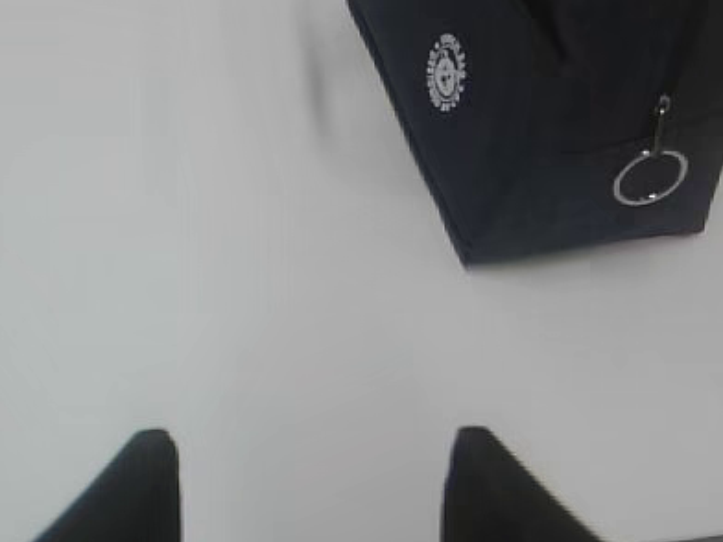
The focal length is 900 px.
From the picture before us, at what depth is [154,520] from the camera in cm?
9.9

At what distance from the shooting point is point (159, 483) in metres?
0.103

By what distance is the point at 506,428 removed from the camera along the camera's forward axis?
34.7cm

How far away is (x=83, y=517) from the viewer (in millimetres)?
92
